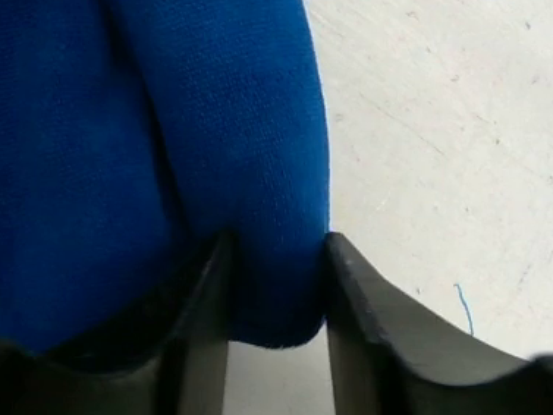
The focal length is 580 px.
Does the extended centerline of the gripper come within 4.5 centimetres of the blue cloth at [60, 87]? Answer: No
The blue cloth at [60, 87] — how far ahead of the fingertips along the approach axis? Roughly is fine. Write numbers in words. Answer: Three centimetres
